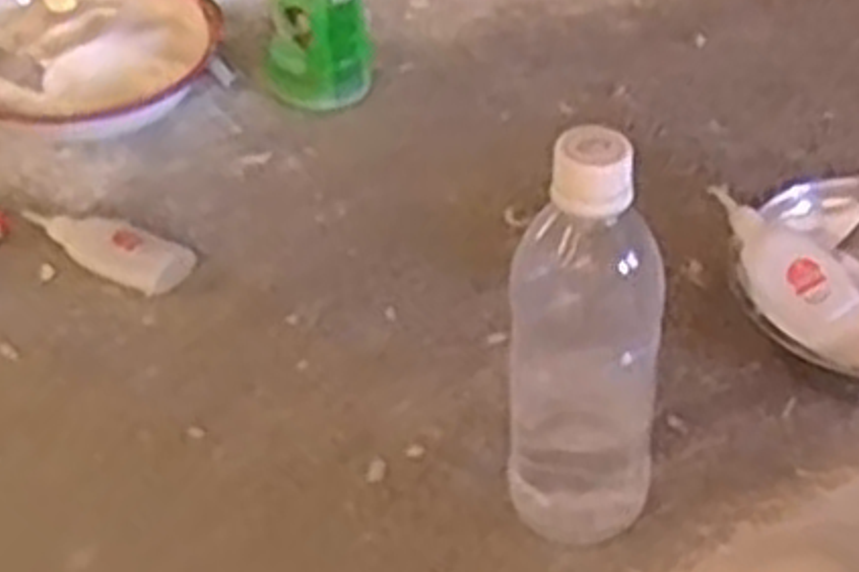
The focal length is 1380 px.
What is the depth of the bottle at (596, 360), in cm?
58.8
